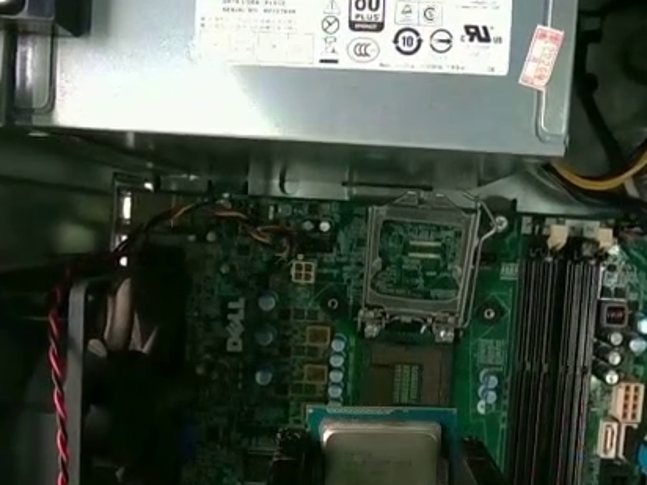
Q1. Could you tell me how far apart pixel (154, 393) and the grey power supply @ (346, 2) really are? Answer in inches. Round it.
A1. About 6 in.

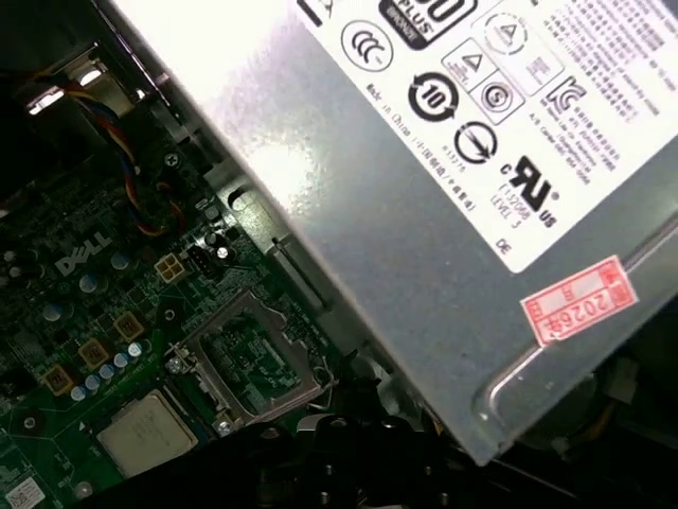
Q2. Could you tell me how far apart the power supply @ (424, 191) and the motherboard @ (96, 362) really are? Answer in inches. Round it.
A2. About 7 in.

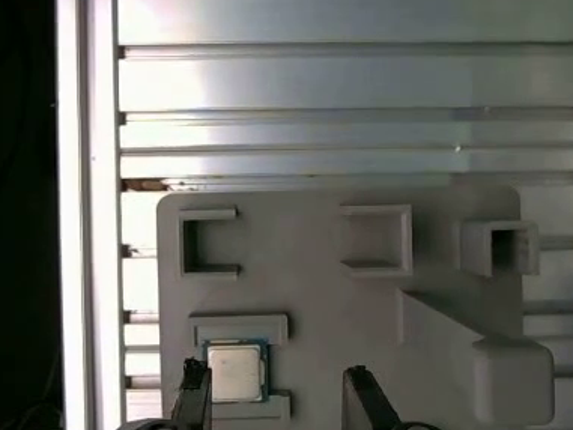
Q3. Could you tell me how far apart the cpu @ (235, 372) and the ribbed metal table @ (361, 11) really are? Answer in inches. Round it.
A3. About 9 in.

